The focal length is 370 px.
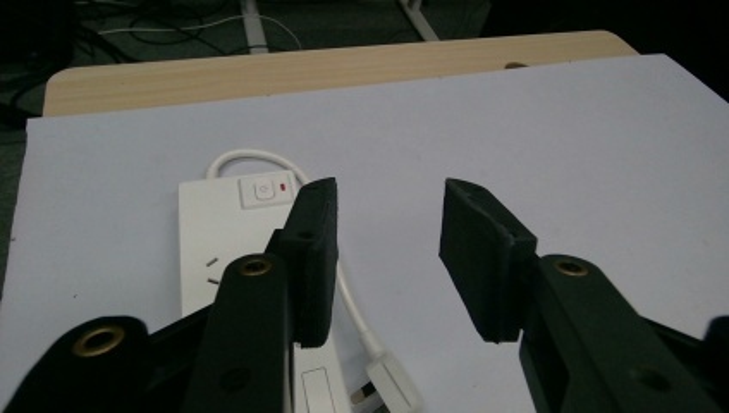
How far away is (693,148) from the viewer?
1.427 feet

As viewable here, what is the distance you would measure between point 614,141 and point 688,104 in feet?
0.579

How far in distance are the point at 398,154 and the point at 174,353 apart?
12.05 inches

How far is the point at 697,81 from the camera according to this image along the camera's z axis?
52.7 centimetres

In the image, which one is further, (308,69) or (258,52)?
(258,52)

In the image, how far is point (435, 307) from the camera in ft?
0.899

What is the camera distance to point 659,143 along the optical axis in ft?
1.408

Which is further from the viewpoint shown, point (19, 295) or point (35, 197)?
point (35, 197)

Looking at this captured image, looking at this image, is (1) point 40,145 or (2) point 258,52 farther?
(2) point 258,52

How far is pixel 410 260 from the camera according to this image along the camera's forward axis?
0.959 feet

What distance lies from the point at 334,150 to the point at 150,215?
0.525 ft

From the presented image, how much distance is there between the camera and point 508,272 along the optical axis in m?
0.079

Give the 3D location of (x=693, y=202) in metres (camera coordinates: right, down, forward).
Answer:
(0.340, -0.005, 0.382)

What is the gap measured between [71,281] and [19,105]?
4.219 feet

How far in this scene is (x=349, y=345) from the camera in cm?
25.0

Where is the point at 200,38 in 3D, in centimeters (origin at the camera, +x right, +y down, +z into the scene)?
(-66.8, -68.2, 150.6)

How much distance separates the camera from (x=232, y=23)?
1594 millimetres

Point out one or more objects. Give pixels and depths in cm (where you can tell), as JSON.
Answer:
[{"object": "white cable", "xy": [358, 314]}, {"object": "plug", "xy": [391, 388], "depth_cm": 20.7}]
